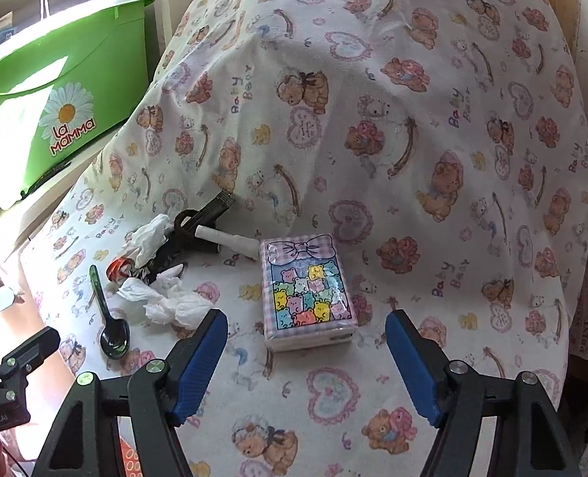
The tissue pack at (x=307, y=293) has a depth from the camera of 15.4 cm.
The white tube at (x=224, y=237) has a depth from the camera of 20.2 cm.
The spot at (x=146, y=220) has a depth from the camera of 24.5 cm.
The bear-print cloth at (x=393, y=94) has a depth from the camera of 13.5 cm.
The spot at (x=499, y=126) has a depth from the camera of 15.3 cm.
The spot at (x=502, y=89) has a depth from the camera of 14.6 cm.
